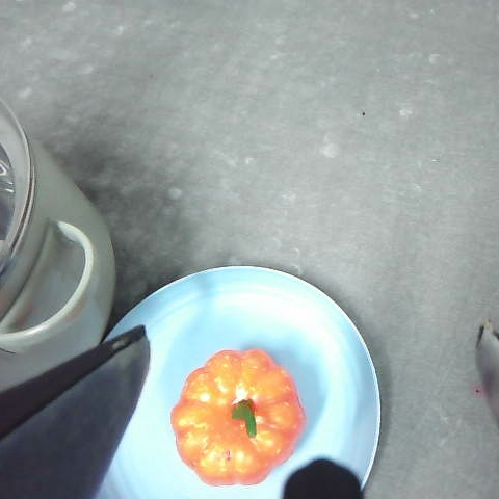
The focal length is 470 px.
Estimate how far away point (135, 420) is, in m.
0.32
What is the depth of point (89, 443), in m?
0.10
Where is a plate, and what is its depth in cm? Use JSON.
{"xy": [213, 311], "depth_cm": 35.7}
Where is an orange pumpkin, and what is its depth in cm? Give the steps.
Location: (238, 415)
Endpoints: (193, 371), (279, 463)
Size in pixels = √((279 - 193)² + (463 - 371)²) = 126 px
Actual size ≈ 7.4 cm
Distance from the camera = focal length · actual size / size in pixels = 470 · 7.4 / 126 = 27.6 cm
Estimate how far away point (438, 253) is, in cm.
38.3
